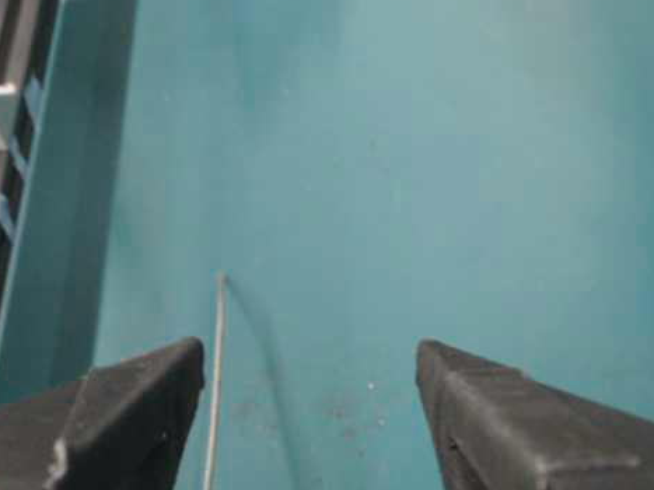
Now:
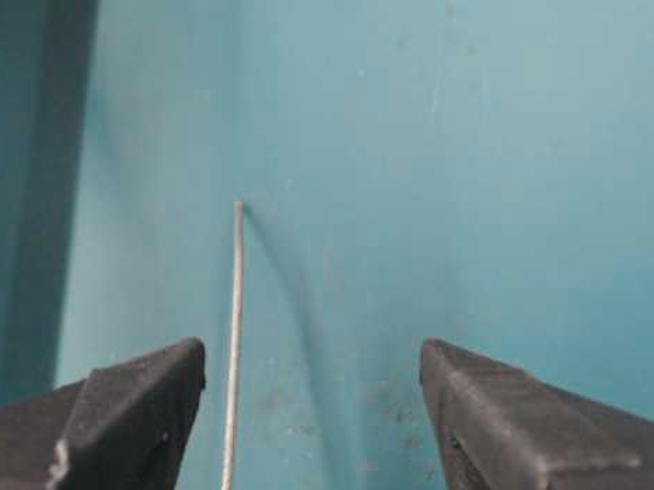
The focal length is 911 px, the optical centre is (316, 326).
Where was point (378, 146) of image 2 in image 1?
[323, 235]
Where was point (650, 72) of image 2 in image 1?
[517, 180]
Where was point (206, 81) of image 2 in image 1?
[198, 197]
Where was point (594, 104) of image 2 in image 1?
[477, 203]
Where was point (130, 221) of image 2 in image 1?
[143, 292]
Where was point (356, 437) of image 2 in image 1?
[309, 432]
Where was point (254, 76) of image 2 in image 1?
[232, 192]
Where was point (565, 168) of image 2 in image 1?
[457, 246]
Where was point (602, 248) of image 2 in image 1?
[486, 298]
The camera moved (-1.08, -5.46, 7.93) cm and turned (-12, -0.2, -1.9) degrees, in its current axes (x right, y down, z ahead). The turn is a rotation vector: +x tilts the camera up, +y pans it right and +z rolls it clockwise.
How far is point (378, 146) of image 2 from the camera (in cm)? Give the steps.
Match in image 1: (323, 235)
Lens distortion: small
Corrected for the turn = (323, 235) rotated by (12, 0.2, 1.9) degrees = (333, 36)
Disparity in y = 36 - 146 = -110 px
Pixels from centre = 36 - 326 = -290 px
Depth = (focal length * move down - pixels from centre * move ahead) / disparity = (911 * (-5.46) - (-290) * 7.93) / (-110) = (-4974.06 - (-2299.7)) / (-110) = -2674.36 / (-110) = 24.3 cm
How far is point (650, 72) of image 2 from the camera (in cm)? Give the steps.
Match in image 1: (517, 180)
Lens distortion: small
Corrected for the turn = (517, 180) rotated by (12, 0.2, 1.9) degrees = (540, -18)
Disparity in x = 540 - 650 = -110 px
Pixels from centre = 540 - 316 = 224 px
Depth = (focal length * move right - pixels from centre * move ahead) / disparity = (911 * (-1.08) - 224 * 7.93) / (-110) = (-983.88 - 1776.32) / (-110) = -2760.2 / (-110) = 25.1 cm
